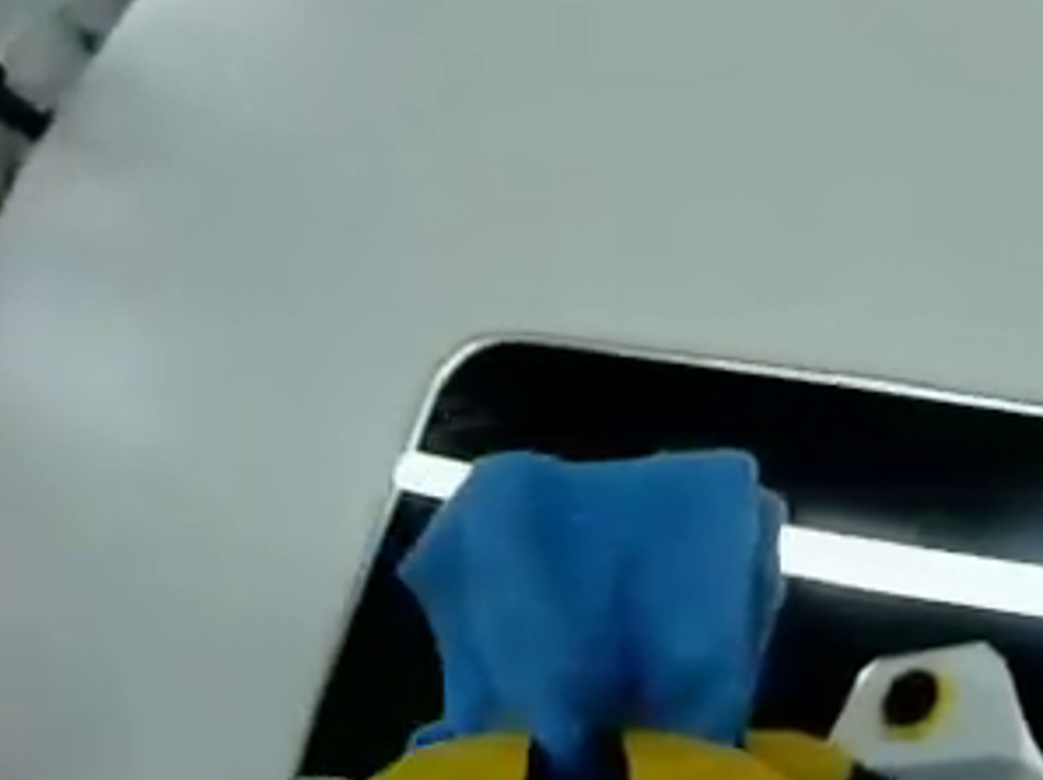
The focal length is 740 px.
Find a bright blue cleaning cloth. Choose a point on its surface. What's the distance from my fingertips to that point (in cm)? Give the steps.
Where the fingertips would meet: at (599, 698), depth ≈ 12.8 cm
Bright blue cleaning cloth: at (596, 596), depth ≈ 11.3 cm
Forward = object depth - fingertip depth = 11.3 - 12.8 = -1.5 cm
Right of the fingertips ≈ -0.2 cm
Down from the fingertips ≈ -2.4 cm
Distance = sqrt(forward^2 + right^2 + down^2) = sqrt((-1.5)^2 + (-0.2)^2 + (-2.4)^2) = 2.8 cm
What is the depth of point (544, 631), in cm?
10.9
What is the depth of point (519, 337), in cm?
17.9
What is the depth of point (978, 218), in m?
0.139
